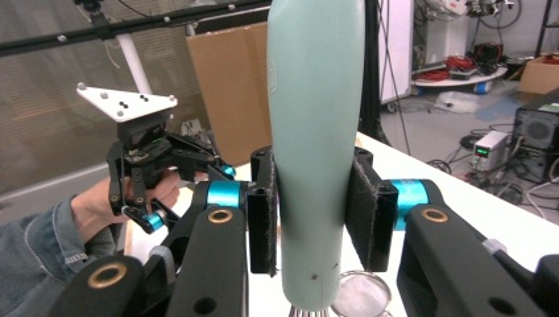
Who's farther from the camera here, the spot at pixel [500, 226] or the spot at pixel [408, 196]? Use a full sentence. Of the spot at pixel [500, 226] and the spot at pixel [408, 196], the more remote from the camera is the spot at pixel [500, 226].
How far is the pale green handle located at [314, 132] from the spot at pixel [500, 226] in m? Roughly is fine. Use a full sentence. The vector from the pale green handle located at [314, 132] to the spot at pixel [500, 226] has a length of 0.4 m.
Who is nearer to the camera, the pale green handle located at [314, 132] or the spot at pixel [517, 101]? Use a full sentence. For the pale green handle located at [314, 132] versus the spot at pixel [517, 101], closer to the camera is the pale green handle located at [314, 132].
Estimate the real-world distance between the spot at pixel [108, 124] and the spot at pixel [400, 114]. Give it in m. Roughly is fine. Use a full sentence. The spot at pixel [400, 114] lies at a distance from the spot at pixel [108, 124] of about 2.4 m.
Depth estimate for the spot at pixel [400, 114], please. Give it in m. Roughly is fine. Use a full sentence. From the lens, the spot at pixel [400, 114] is about 2.4 m away.
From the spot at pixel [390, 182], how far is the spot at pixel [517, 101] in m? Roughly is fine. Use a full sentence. The Euclidean distance from the spot at pixel [390, 182] to the spot at pixel [517, 101] measures 2.8 m.
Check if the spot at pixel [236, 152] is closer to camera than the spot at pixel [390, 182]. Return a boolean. False
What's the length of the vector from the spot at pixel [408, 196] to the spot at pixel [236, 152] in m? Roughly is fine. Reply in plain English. Straight-line distance, the spot at pixel [408, 196] to the spot at pixel [236, 152]: 2.0 m.
